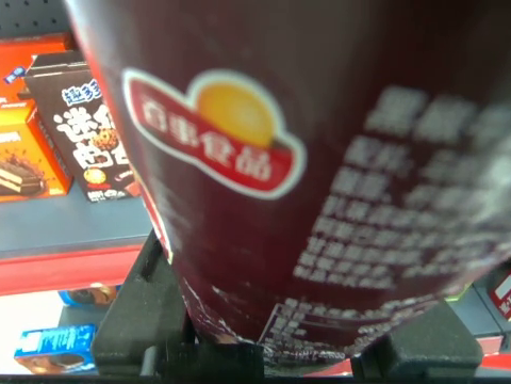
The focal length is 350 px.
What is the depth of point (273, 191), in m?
0.036
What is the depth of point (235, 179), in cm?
3.7
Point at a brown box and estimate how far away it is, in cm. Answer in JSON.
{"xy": [61, 81], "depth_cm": 28.2}
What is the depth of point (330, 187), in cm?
3.4
